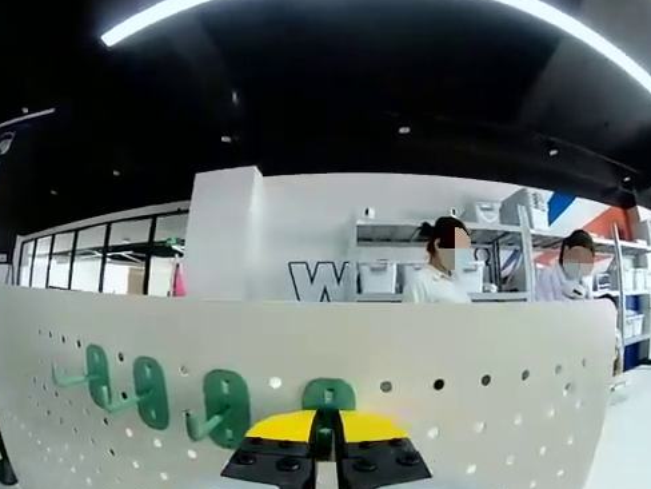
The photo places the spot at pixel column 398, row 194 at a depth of 9 ft.
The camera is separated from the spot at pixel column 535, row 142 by 7 ft.
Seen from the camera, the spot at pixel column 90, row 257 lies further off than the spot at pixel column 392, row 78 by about 5 ft.
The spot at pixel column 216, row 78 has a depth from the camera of 6 ft.
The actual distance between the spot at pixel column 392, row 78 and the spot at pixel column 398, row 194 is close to 4 ft.
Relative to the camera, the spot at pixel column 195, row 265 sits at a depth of 8 ft.
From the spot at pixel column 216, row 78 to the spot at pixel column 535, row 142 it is 10 ft.
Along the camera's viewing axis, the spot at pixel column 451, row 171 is 9 ft out.
